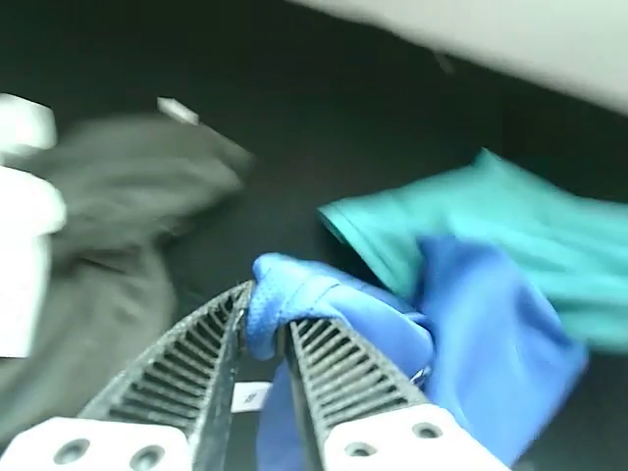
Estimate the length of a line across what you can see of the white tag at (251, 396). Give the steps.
True size ≈ 1.8 cm
Endpoints: (251, 382), (251, 410)
Size in the image = 410 - 382 = 28 px
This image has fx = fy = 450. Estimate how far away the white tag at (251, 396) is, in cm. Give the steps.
Distance from the camera = focal length × true size / size in the image = 450 × 1.8 / 28 = 28.9 cm
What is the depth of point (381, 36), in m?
0.464
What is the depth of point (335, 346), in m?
0.103
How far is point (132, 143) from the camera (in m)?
0.357
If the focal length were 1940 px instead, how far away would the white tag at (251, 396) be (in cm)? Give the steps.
Distance from the camera = focal length × true size / size in the image = 1940 × 1.8 / 28 = 124.7 cm
